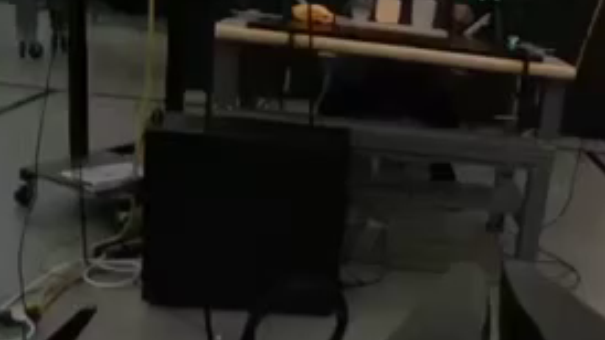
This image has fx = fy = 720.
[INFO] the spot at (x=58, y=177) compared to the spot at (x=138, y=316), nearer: The spot at (x=138, y=316)
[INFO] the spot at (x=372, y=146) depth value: 8 feet
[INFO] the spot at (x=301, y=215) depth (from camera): 7 feet
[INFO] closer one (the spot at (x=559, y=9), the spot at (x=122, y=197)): The spot at (x=122, y=197)
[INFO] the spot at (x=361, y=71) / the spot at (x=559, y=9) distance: 7 feet
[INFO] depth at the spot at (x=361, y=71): 9 feet
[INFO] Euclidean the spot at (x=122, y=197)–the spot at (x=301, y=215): 3 feet
